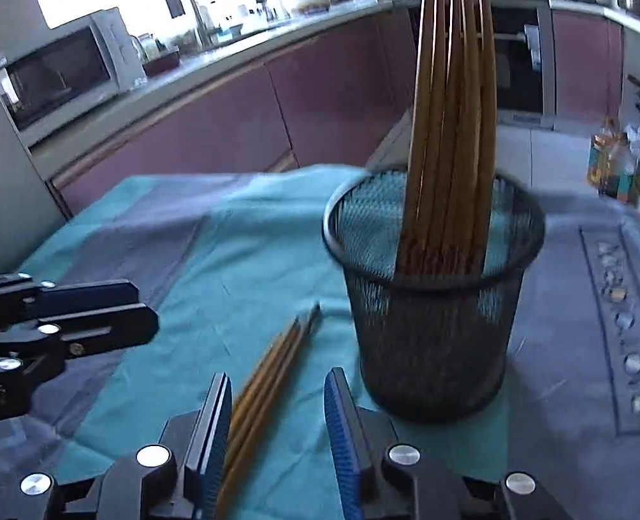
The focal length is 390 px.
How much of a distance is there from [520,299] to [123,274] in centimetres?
31.5

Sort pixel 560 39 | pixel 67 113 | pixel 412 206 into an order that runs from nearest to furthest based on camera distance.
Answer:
pixel 412 206 < pixel 67 113 < pixel 560 39

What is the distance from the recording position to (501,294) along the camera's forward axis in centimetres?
12.2

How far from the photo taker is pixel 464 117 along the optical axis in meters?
0.15

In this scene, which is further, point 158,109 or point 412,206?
point 158,109

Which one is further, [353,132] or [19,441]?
[353,132]

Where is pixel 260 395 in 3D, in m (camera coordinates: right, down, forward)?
(-0.031, 0.072, 0.198)

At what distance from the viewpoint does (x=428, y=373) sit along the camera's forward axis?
151 millimetres

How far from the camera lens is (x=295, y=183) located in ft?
1.16

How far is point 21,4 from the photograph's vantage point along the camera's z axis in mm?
744

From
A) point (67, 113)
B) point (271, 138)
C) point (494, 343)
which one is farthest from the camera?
point (271, 138)

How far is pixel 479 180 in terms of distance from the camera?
151mm

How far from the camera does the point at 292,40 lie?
1124 millimetres

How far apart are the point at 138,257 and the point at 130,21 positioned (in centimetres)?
146.4

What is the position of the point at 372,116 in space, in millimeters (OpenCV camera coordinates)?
(264, -690, 1795)

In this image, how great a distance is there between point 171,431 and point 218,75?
96.0 centimetres

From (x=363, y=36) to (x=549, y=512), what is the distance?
191.1 cm

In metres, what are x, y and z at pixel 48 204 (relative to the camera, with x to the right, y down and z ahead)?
(-0.399, -0.091, 0.477)

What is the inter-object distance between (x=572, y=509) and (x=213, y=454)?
0.15 m

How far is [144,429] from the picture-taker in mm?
193

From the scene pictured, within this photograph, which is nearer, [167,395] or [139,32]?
[167,395]

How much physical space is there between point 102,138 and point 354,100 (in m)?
1.20

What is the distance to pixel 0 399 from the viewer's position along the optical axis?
0.272ft
